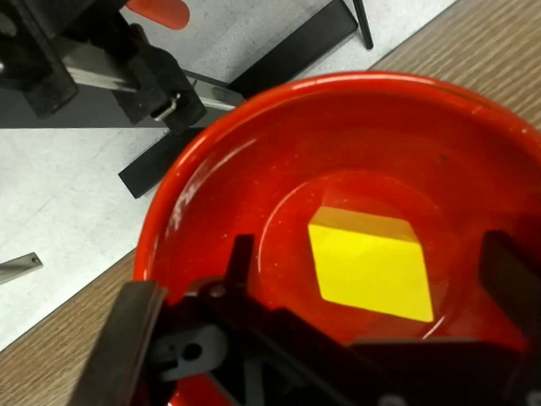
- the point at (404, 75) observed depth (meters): 0.133
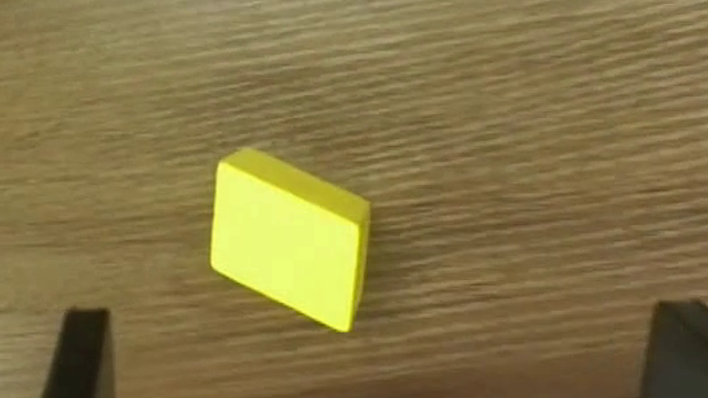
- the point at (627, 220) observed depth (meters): 0.290
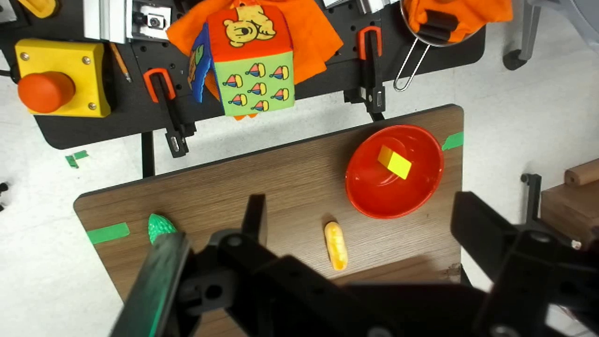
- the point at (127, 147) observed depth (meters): 1.171
